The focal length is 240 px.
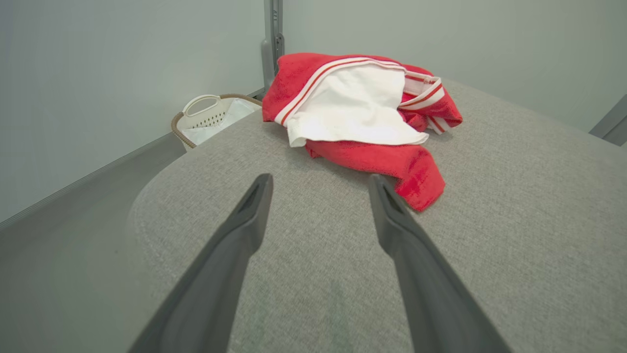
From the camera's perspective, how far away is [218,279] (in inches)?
2.46

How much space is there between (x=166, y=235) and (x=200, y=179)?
55 millimetres

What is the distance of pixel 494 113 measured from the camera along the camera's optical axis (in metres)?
0.311

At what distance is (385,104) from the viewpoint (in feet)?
0.795

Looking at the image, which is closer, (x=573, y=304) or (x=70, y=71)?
(x=573, y=304)

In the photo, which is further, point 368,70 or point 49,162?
point 49,162

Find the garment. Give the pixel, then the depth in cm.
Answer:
(360, 115), 21.3 cm

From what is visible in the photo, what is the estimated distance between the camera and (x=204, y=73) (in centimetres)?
68.6

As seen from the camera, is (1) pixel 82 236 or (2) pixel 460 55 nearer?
(1) pixel 82 236

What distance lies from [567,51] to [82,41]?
0.994 metres

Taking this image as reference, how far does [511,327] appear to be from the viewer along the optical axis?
0.467 ft

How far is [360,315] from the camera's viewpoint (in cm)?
14.8

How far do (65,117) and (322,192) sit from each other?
0.588 m

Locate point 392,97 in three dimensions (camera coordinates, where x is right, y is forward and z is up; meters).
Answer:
(0.080, 0.241, 0.072)

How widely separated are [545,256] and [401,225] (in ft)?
0.591

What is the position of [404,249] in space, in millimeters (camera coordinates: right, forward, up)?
(28, 72, -24)

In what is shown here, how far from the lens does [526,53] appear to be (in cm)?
52.6

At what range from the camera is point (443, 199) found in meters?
0.203

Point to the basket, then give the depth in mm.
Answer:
(208,115), 707 mm
